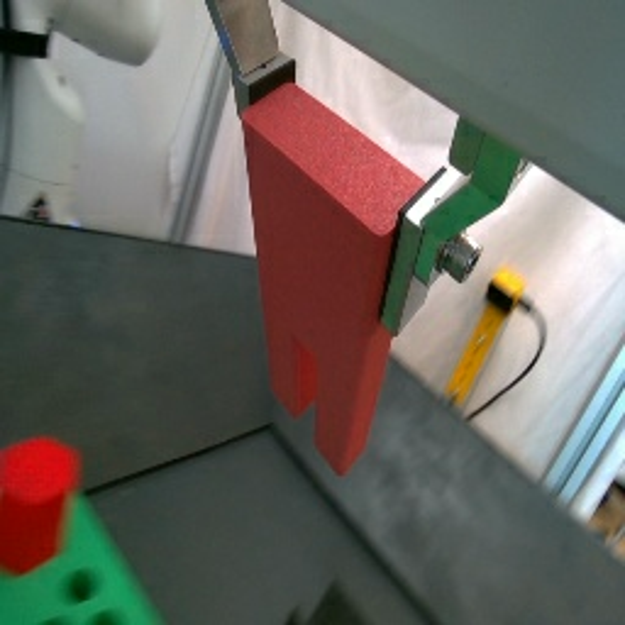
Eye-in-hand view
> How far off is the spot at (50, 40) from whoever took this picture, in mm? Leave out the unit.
456
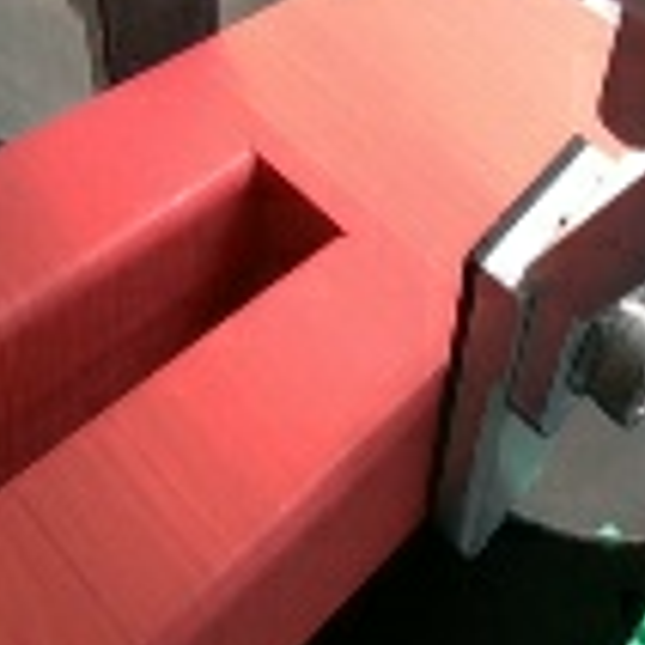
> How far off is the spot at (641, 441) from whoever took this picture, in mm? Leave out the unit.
558
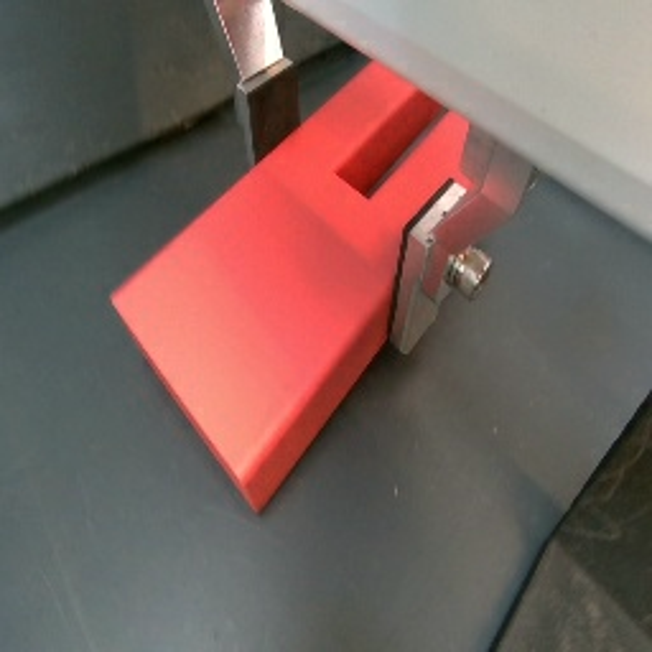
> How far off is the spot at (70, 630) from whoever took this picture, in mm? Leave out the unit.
99
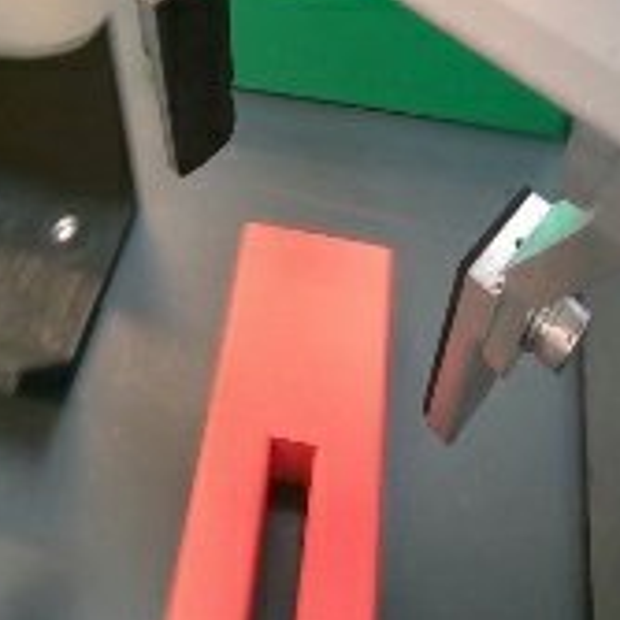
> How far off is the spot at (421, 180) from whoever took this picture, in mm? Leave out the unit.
304
